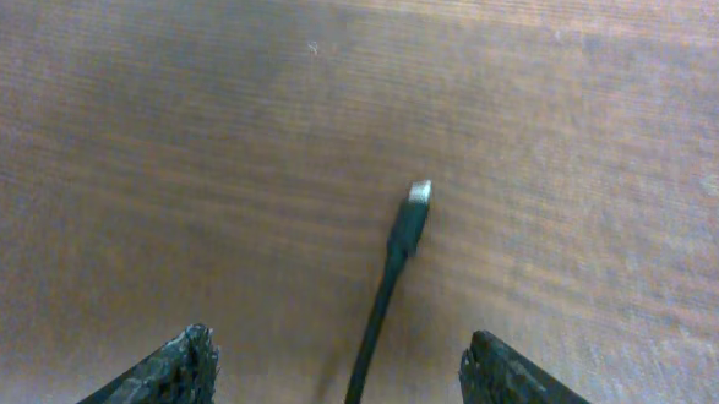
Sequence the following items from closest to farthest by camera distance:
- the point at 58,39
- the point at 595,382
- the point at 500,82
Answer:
the point at 595,382
the point at 500,82
the point at 58,39

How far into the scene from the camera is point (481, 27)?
0.16 m

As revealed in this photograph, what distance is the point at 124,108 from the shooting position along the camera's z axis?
17.8 cm

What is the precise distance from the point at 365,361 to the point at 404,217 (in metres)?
0.05

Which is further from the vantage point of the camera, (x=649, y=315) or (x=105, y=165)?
(x=105, y=165)

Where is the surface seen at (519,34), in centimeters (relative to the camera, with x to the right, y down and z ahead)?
(6.4, -6.6, 16.0)

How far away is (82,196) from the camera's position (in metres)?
0.17

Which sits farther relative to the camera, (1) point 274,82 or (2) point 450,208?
(1) point 274,82

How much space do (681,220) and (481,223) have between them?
0.208 ft

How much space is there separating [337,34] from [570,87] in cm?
9.6

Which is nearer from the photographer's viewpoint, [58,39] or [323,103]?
[323,103]

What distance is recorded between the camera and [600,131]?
0.14 metres

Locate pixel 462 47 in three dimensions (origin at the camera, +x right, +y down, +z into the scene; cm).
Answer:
(4.1, -6.3, 16.2)

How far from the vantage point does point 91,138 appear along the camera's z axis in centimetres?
17.7

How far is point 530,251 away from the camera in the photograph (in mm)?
138

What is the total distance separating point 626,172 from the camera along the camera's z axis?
14.1 centimetres

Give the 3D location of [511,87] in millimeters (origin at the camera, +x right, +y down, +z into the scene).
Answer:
(58, -44, 154)

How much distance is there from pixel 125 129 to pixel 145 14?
6.3 cm

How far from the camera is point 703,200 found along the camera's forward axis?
135 mm

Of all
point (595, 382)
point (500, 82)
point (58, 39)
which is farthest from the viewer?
point (58, 39)

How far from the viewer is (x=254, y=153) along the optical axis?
16.3 centimetres

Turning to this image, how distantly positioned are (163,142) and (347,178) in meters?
0.08

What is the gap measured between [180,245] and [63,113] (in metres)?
0.10
